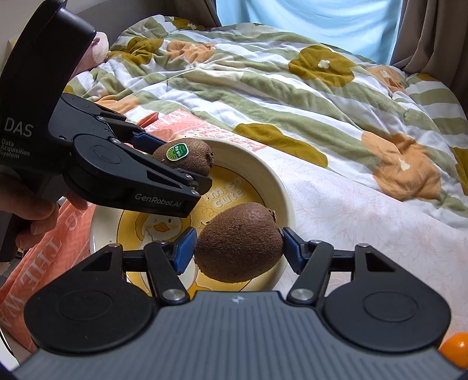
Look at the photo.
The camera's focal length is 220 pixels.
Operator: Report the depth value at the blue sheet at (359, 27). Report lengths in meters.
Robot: That's 0.867 m.
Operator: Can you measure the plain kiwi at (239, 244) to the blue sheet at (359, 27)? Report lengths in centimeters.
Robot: 137.7 cm
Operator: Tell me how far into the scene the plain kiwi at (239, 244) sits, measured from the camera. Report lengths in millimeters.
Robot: Close to 114 mm.
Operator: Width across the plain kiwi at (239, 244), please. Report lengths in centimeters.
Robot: I'd say 5.3 cm.
